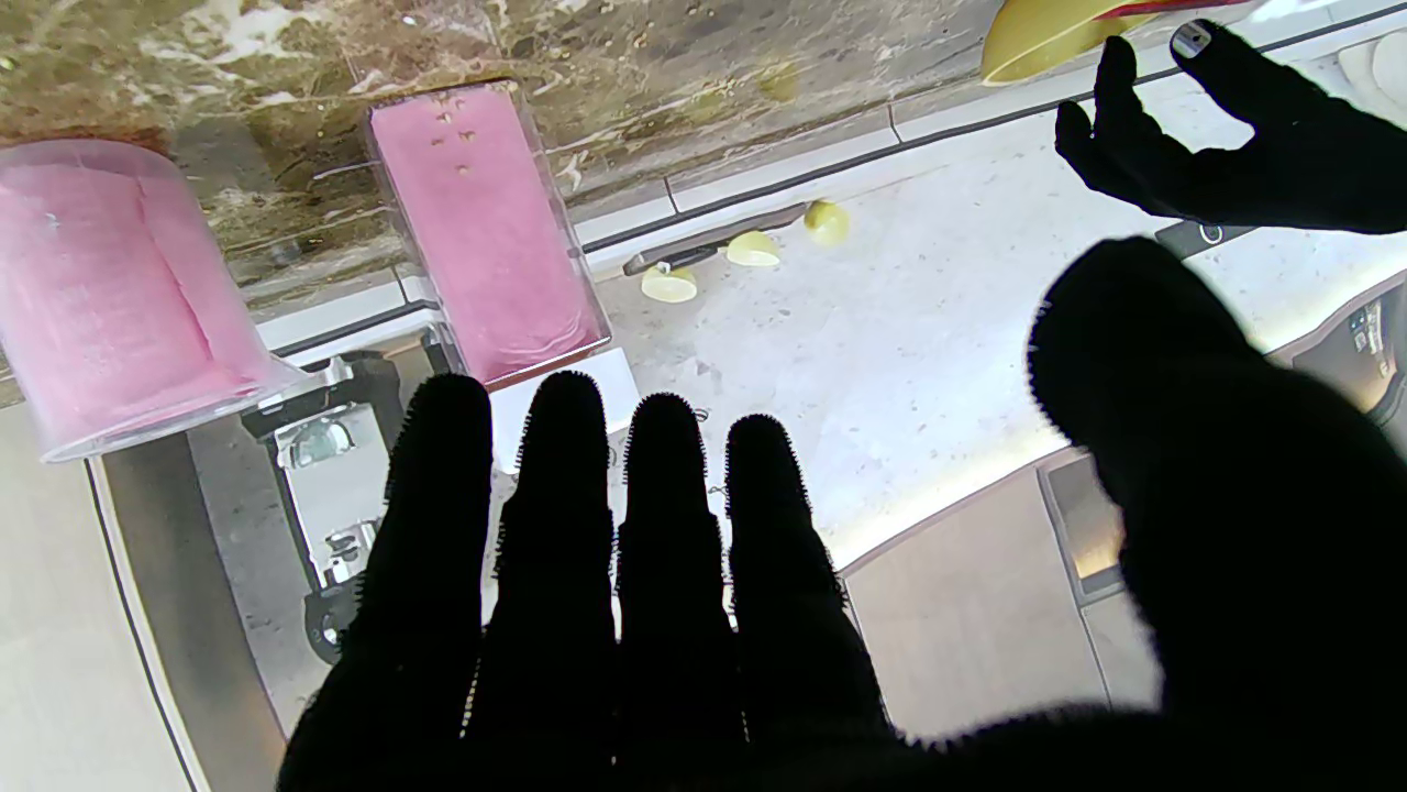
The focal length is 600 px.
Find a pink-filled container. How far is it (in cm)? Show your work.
Location: (456, 144)
Edges: (419, 255), (561, 201)
Apparent size = sqrt((561 - 419)^2 + (255 - 201)^2) = 152 px
Real size: about 5.4 cm
Depth = focal length * real size / apparent size = 600 * 5.4 / 152 = 21.3 cm
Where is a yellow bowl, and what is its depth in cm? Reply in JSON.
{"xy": [1023, 31], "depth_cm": 31.6}
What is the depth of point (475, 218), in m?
0.21
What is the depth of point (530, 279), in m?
0.22
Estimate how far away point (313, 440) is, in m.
0.46
